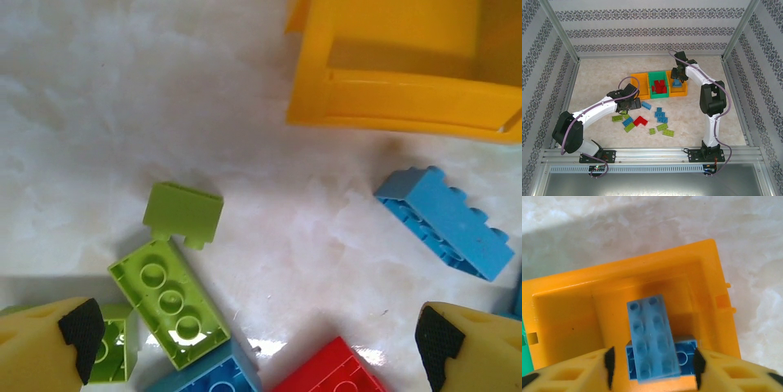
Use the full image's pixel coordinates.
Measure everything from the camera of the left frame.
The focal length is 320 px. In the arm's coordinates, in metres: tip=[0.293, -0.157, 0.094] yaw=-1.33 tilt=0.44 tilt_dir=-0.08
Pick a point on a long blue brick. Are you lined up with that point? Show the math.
Long blue brick: at (444, 222)
Spot straight below the gripper: (236, 255)
Gap right in the picture ≈ 0.097 m
Gap up in the picture ≈ 0.022 m
Picture right, in the arm's axes = (cos(yaw), sin(yaw)) = (cos(-1.33), sin(-1.33)) = (0.238, -0.971)
Picture up, in the arm's axes = (-sin(yaw), cos(yaw)) = (0.971, 0.238)
Move = gap right × picture right + gap up × picture up = 0.097 × (0.238, -0.971) + 0.022 × (0.971, 0.238) = (0.044, -0.089) m
Goal = tip + move = (0.293, -0.157) + (0.044, -0.089) = (0.337, -0.246) m
Length of the move = √(0.044² + (-0.089)²) = 0.099 m
Lined up (within 0.02 m)? 0.099 ≥ 0.02, so no
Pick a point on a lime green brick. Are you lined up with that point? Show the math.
Lime green brick: at (167, 302)
Spot straight below the gripper: (236, 255)
Gap right in the picture ≈ -0.036 m
Gap up in the picture ≈ -0.021 m
Picture right, in the arm's axes = (cos(yaw), sin(yaw)) = (cos(-1.33), sin(-1.33)) = (0.238, -0.971)
Picture up, in the arm's axes = (-sin(yaw), cos(yaw)) = (0.971, 0.238)
Move = gap right × picture right + gap up × picture up = -0.036 × (0.238, -0.971) + (-0.021) × (0.971, 0.238) = (-0.029, 0.030) m
Goal = tip + move = (0.293, -0.157) + (-0.029, 0.030) = (0.264, -0.127) m
Length of the move = √((-0.029)² + 0.030²) = 0.042 m
Lined up (within 0.02 m)? 0.042 ≥ 0.02, so no
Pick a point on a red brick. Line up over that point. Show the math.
Red brick: at (330, 371)
Spot straight below the gripper: (236, 255)
Gap right in the picture ≈ 0.045 m
Gap up in the picture ≈ -0.054 m
Picture right, in the arm's axes = (cos(yaw), sin(yaw)) = (cos(-1.33), sin(-1.33)) = (0.238, -0.971)
Picture up, in the arm's axes = (-sin(yaw), cos(yaw)) = (0.971, 0.238)
Move = gap right × picture right + gap up × picture up = 0.045 × (0.238, -0.971) + (-0.054) × (0.971, 0.238) = (-0.042, -0.057) m
Goal = tip + move = (0.293, -0.157) + (-0.042, -0.057) = (0.251, -0.214) m
Length of the move = √((-0.042)² + (-0.057)²) = 0.071 m
Already lined up (within 0.02 m)? 0.071 ≥ 0.02, so no
